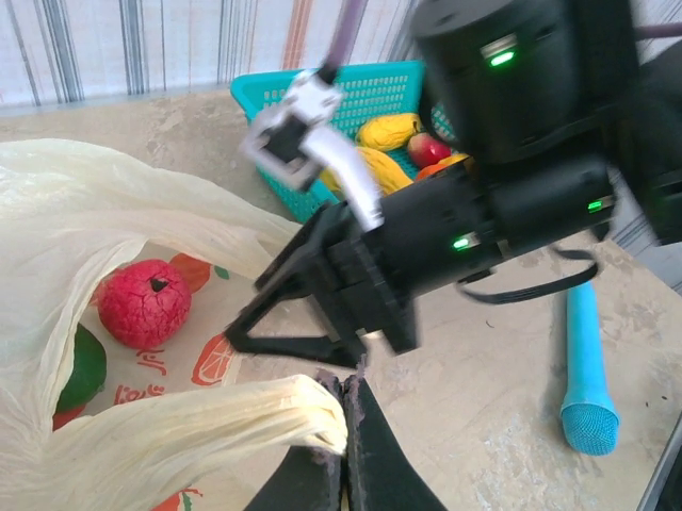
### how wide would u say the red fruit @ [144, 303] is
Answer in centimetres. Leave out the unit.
6.7

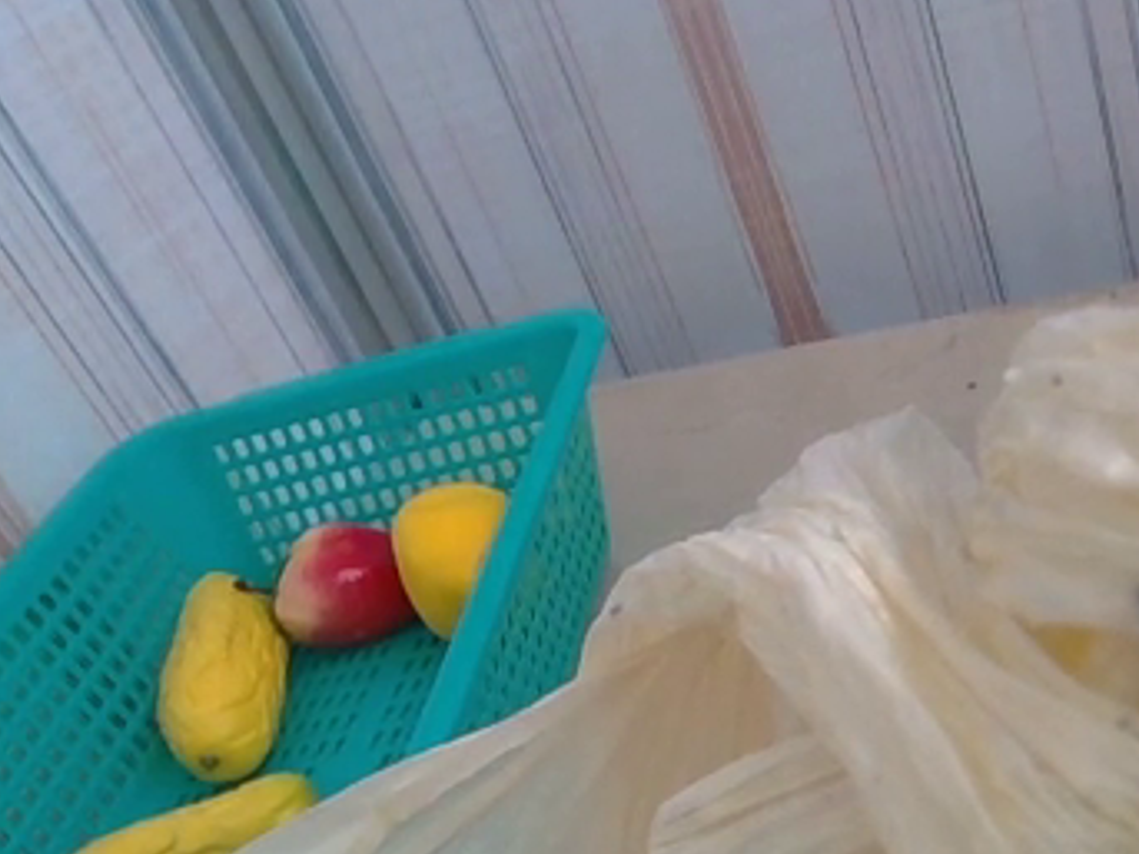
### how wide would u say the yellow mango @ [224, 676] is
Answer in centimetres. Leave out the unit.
5.2

